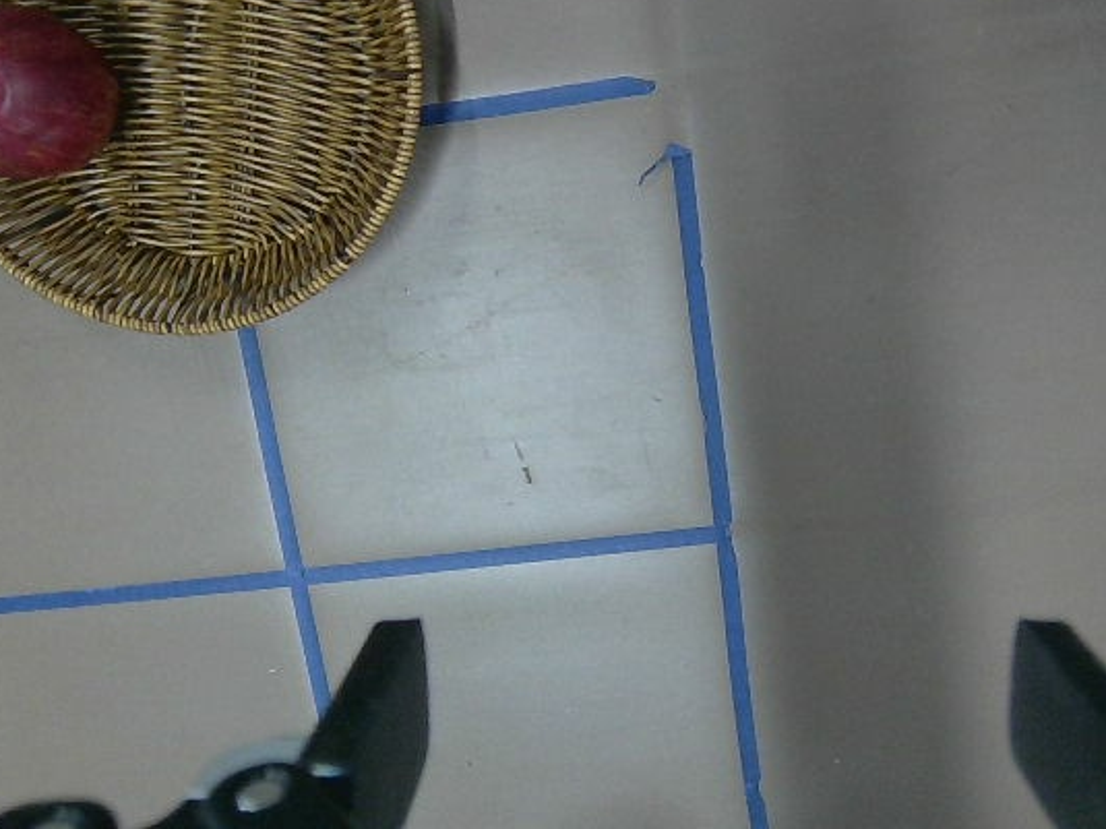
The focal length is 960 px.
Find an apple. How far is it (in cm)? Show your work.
Pixel: (32, 83)
Edge pixels: (36, 9), (36, 176)
Size in pixels = 176 - 9 = 167 px
Real size ~ 7.2 cm
Depth = focal length * real size / size in pixels = 960 * 7.2 / 167 = 41.4 cm
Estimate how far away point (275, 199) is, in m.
0.47
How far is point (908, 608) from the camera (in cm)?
50.4
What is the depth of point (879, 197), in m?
0.47
